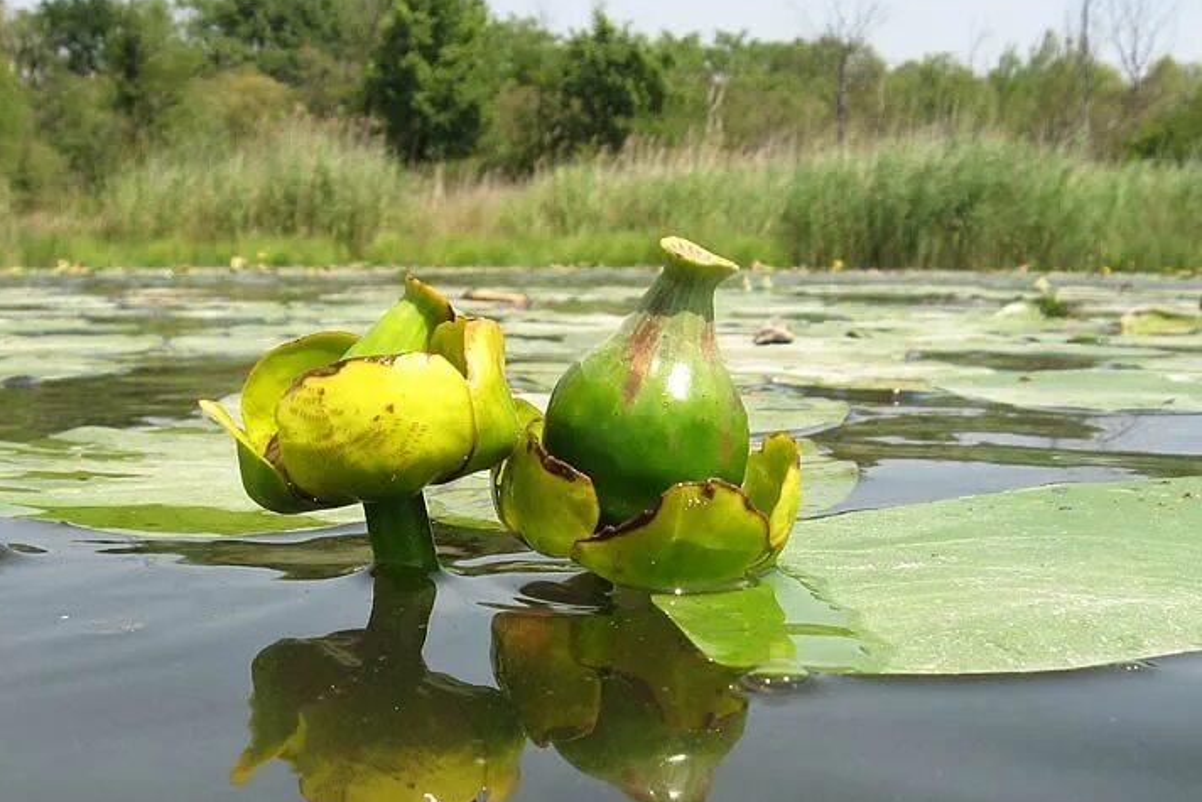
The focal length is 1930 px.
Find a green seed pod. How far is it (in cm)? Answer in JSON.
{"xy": [654, 395], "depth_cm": 25.4}
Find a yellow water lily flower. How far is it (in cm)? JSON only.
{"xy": [375, 416], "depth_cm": 23.8}
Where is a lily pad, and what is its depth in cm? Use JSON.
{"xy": [196, 487], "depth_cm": 33.8}
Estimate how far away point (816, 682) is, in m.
0.231
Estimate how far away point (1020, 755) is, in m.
0.207
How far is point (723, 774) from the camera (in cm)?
20.4
